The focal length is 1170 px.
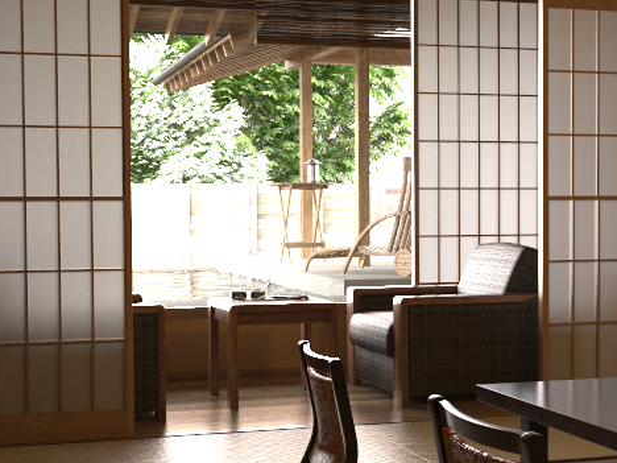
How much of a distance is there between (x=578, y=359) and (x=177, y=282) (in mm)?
3578

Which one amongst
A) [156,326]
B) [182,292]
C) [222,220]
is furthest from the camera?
[222,220]

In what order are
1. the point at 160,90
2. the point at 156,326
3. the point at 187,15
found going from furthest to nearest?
1. the point at 160,90
2. the point at 187,15
3. the point at 156,326

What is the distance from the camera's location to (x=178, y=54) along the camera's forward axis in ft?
58.7

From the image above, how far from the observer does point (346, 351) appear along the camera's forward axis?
6901 millimetres

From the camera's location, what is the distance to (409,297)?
5599mm

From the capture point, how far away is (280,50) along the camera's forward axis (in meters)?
10.2

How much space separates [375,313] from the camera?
6100mm

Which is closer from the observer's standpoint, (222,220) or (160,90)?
(222,220)

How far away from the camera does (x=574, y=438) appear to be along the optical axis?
4780 mm

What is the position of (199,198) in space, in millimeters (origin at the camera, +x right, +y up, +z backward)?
(-1188, 358, -12823)

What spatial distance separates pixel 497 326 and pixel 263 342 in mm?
1599

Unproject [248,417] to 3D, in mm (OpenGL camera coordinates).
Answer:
(-275, -853, -5351)

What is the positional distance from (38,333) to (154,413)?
2.38 metres

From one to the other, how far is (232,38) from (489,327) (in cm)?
359

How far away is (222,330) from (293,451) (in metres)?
2.19

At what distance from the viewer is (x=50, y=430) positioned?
4813 mm

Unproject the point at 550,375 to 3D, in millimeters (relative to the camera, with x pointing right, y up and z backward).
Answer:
(1681, -999, -8071)

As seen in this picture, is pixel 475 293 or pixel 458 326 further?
pixel 475 293

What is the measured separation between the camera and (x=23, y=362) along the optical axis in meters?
7.47

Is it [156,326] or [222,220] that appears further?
[222,220]

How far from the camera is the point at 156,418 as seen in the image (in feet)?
17.5

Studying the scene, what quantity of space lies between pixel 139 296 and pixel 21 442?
1.35 meters
